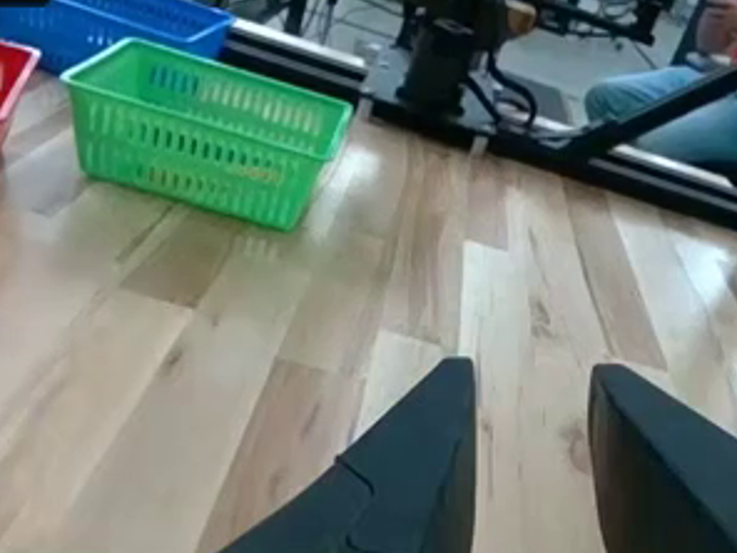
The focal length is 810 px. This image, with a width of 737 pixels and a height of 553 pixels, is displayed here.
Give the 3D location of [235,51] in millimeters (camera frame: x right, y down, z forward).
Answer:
(-119, -205, 751)

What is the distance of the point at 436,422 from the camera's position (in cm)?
8.4

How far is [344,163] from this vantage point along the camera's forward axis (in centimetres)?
61.8

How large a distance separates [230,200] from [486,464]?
0.225 meters

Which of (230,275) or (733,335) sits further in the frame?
(733,335)

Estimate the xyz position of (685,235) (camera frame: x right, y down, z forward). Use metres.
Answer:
(0.283, -0.037, 0.690)

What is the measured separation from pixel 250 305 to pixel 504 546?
17.7 cm

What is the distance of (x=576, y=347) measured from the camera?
18.38 inches

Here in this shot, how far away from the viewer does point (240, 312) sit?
41.1 centimetres

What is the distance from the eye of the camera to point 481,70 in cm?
77.5

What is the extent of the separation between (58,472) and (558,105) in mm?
646

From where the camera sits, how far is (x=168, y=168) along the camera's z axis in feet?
1.566

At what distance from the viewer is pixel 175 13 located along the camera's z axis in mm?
673

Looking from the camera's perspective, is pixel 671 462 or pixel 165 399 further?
pixel 165 399

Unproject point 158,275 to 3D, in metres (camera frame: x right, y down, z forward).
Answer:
(-0.104, -0.001, 0.421)

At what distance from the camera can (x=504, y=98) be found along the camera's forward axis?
0.790 meters

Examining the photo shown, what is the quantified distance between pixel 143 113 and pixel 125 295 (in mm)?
114

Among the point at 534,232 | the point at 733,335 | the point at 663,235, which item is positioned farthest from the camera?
the point at 663,235

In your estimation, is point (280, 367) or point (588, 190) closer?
point (280, 367)

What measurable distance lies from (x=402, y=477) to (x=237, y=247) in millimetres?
401

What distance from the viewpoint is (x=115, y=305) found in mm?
389

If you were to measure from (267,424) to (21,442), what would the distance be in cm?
9.0

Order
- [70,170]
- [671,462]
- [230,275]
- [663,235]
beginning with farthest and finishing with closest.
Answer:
[663,235]
[70,170]
[230,275]
[671,462]
